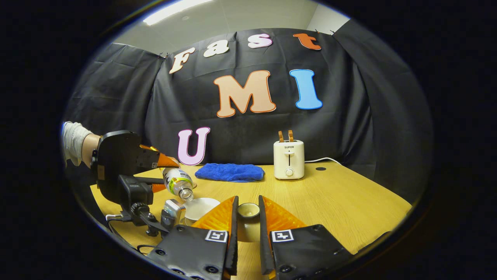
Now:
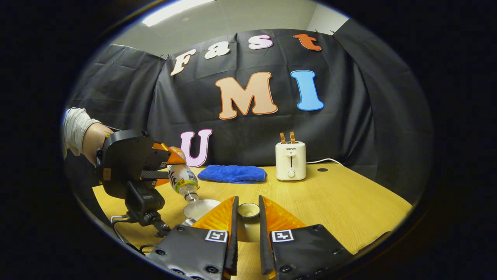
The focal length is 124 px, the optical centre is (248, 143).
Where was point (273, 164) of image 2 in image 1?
[271, 162]
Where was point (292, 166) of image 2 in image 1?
[290, 165]
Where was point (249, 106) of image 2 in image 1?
[247, 105]
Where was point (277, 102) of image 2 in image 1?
[275, 101]
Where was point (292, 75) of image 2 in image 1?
[291, 74]
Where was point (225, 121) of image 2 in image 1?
[223, 119]
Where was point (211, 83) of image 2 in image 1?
[209, 81]
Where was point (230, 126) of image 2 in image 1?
[228, 124]
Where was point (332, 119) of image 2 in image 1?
[330, 118]
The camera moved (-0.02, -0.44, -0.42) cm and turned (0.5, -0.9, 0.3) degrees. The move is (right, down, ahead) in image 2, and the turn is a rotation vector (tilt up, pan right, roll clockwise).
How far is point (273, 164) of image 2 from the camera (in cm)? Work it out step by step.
Match in image 1: (271, 162)
Lens distortion: small
Corrected for the turn = (271, 162) rotated by (-0.5, 0.9, -0.3) degrees = (273, 163)
Disparity in y = 163 - 164 = -1 px, too small to triangulate
Estimated depth ≈ 80.4 cm
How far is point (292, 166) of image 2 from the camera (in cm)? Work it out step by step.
Match in image 1: (290, 165)
Lens distortion: small
Corrected for the turn = (290, 165) rotated by (-0.5, 0.9, -0.3) degrees = (292, 166)
Disparity in x = 292 - 292 = 0 px, too small to triangulate
Estimated depth ≈ 46.7 cm
